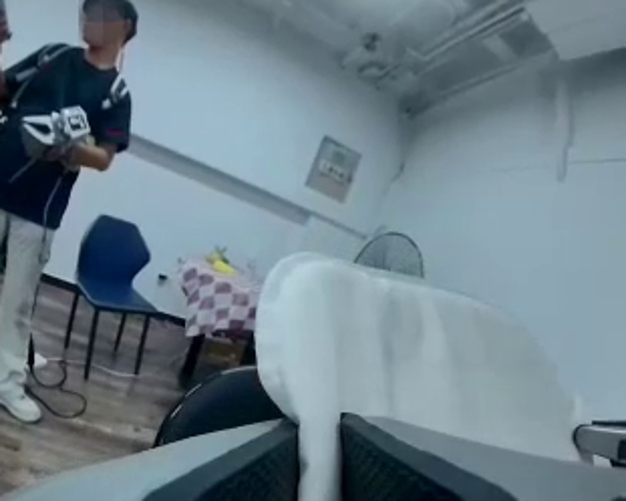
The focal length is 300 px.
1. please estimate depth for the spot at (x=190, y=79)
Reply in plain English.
Along the camera's viewing axis, the spot at (x=190, y=79) is 2323 millimeters out.
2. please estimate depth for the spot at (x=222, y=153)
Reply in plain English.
Along the camera's viewing axis, the spot at (x=222, y=153) is 2509 millimeters out.
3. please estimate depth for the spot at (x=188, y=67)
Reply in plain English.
Along the camera's viewing axis, the spot at (x=188, y=67) is 2304 millimeters out.
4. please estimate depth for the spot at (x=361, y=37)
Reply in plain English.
Along the camera's viewing axis, the spot at (x=361, y=37) is 2207 millimeters out.
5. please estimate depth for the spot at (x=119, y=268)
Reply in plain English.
Along the camera's viewing axis, the spot at (x=119, y=268) is 1670 millimeters out.
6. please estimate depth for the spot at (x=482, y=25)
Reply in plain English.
Along the camera's viewing axis, the spot at (x=482, y=25) is 1824 millimeters out.
